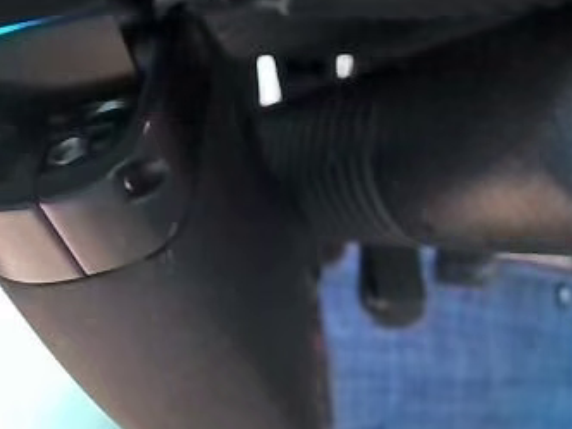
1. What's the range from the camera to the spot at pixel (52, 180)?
Around 6.4 cm.
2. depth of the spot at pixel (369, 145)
Roughly 8.2 cm from the viewpoint.
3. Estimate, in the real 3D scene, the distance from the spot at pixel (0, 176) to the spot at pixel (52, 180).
The distance is about 0.7 cm.
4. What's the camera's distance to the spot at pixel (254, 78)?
10.3 cm or so.
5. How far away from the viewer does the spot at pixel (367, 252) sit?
About 13.8 cm from the camera.
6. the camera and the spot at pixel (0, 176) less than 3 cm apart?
nope
